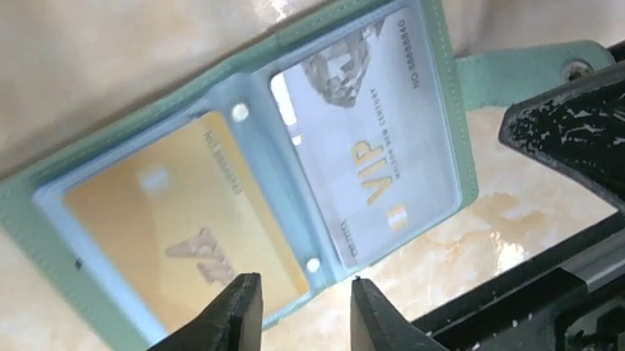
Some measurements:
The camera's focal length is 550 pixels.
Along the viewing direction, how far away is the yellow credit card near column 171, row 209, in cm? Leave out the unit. 18.0
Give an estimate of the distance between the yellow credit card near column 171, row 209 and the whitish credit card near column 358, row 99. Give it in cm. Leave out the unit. 7.3
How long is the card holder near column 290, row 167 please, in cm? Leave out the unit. 15.9
